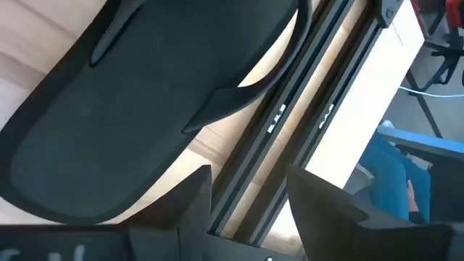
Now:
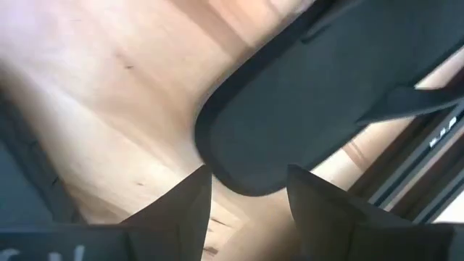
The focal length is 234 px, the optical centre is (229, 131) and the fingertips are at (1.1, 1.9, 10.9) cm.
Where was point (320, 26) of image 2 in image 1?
[106, 43]
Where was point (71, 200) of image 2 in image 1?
out of view
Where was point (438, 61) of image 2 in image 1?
[255, 56]
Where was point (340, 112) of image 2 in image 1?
[165, 122]
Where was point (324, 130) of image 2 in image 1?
[154, 143]
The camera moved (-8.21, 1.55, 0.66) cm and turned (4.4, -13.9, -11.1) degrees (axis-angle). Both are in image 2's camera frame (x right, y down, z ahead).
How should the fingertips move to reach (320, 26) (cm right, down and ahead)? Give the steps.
Match in image 1: (106, 43)
Lens distortion: small
Without the rotation = (106, 43) rotated by (-4.4, 13.9, 11.1) degrees = (188, 55)
Shift in x = 188 - 320 = -132 px
Pixels from centre = 188 - 229 = -41 px
Depth = (focal length * move right - pixels from centre * move ahead) / shift = (234 * (-8.21) - (-41) * 0.66) / (-132) = (-1921.14 - (-27.06)) / (-132) = -1894.08 / (-132) = 14.3 cm
Right of the camera = (x - centre x) * depth / focal length = (320 - 229) * 14.3 / 234 = 5.6 cm
Down from the camera = (y - centre y) * depth / focal length = (26 - 131) * 14.3 / 234 = -6.4 cm
Offset = (right, down, depth) - fingertips = (5.6, -6.4, 14.3) - (1.1, 1.9, 10.9) = (4.5, -8.3, 3.4) cm
Would the fingertips close on that exact spot? no
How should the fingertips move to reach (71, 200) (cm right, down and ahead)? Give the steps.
Match in image 1: out of view, so can't triangulate
Estimated depth: about 14.8 cm
Right of the camera = (x - centre x) * depth / focal length = (71 - 229) * 14.8 / 234 = -10.0 cm
Down from the camera = (y - centre y) * depth / focal length = (200 - 131) * 14.8 / 234 = 4.4 cm
Offset = (right, down, depth) - fingertips = (-10.0, 4.4, 14.8) - (1.1, 1.9, 10.9) = (-11.1, 2.5, 3.9) cm
Would the fingertips close on that exact spot? no
